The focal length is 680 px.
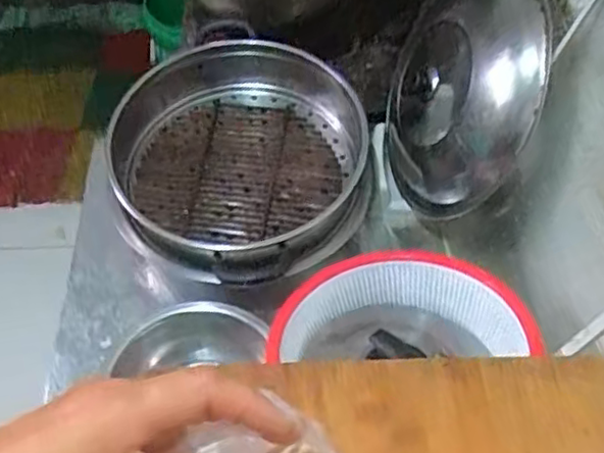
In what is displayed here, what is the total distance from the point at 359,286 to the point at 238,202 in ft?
0.746

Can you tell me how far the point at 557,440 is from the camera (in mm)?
452

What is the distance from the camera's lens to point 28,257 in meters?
1.412

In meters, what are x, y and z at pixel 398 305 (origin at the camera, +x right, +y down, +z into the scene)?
(0.107, 0.089, 0.778)

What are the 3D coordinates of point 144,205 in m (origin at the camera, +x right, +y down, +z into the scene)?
(-0.221, -0.029, 0.941)

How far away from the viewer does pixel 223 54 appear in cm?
95.2

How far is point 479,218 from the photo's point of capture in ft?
2.840

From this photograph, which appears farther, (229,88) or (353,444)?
(229,88)

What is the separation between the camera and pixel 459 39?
0.919m

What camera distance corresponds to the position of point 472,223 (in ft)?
2.874

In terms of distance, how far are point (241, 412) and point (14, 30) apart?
1.750 m

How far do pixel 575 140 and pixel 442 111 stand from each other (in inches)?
8.78

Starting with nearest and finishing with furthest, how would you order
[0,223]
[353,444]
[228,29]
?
1. [353,444]
2. [228,29]
3. [0,223]

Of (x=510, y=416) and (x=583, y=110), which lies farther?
(x=583, y=110)

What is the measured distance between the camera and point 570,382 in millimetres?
473

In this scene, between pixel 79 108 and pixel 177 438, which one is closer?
pixel 177 438

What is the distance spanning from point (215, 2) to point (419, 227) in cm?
44.1

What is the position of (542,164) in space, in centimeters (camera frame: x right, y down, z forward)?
(26.5, -6.8, 78.9)

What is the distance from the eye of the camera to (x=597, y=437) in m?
0.453

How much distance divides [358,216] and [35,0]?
1.335 m

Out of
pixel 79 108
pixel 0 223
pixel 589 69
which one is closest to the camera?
pixel 589 69

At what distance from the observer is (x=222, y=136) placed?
3.225ft

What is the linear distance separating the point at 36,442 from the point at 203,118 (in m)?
0.774
